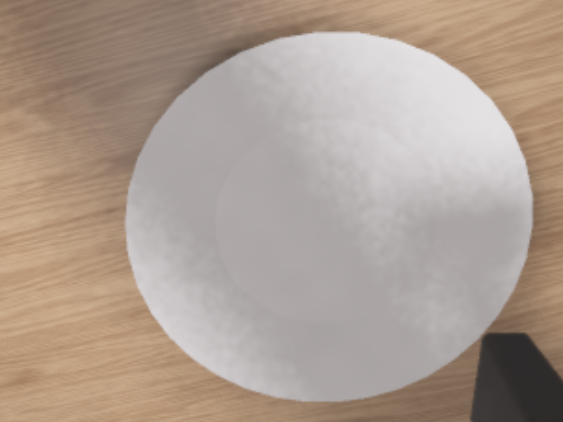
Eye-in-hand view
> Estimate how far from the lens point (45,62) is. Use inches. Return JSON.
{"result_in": 14.0}
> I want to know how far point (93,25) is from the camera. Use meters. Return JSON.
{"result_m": 0.348}
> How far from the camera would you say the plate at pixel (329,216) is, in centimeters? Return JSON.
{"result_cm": 38.7}
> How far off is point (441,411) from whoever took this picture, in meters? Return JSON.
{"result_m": 0.450}
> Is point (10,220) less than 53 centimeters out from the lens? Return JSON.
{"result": true}
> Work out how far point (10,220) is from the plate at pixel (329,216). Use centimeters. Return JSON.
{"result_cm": 19.2}
